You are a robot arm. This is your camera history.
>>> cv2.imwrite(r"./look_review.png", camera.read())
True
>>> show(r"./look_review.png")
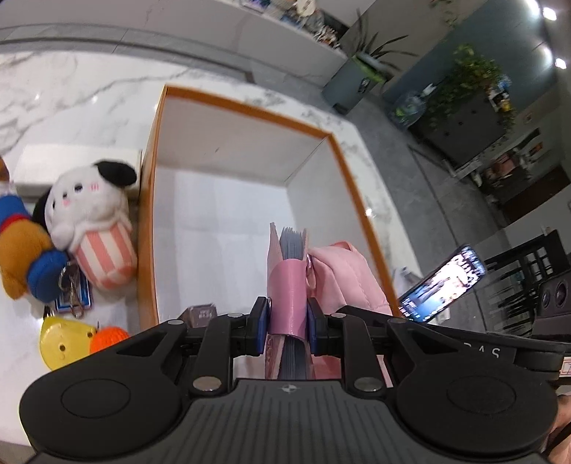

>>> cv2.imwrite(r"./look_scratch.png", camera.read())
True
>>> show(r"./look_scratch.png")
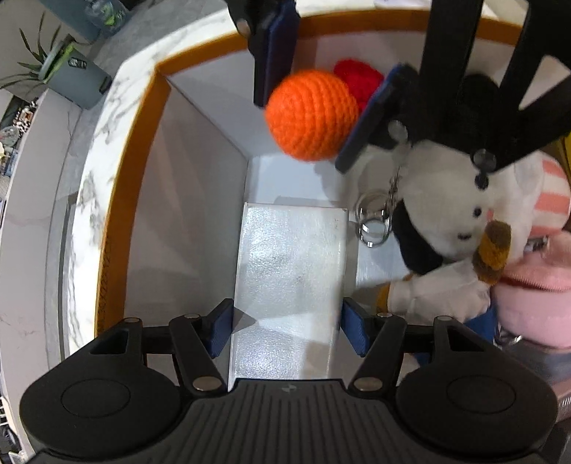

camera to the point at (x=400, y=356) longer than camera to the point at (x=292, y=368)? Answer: No.
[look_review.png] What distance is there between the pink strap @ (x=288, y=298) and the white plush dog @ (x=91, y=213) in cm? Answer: Around 16.4 centimeters.
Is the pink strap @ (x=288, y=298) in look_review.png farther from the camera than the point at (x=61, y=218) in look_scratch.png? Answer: No.
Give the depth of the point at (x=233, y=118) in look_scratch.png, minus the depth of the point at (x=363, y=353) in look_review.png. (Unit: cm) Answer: 9.4 centimeters.
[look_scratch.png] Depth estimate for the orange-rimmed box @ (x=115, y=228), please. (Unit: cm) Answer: Around 11.5 centimeters.
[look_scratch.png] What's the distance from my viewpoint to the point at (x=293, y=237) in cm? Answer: Around 12.2 centimeters.
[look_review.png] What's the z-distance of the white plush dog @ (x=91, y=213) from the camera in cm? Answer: Around 17.2 centimeters.
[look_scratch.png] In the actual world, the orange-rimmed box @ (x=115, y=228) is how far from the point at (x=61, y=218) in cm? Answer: Around 150.5 centimeters.
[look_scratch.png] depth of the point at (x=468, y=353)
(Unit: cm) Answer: Around 6.0 centimeters.
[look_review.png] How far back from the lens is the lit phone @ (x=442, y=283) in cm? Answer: Around 35.1 centimeters.
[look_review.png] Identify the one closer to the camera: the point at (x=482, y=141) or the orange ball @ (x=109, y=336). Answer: The orange ball @ (x=109, y=336).
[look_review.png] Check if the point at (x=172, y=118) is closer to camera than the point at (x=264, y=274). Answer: Yes.
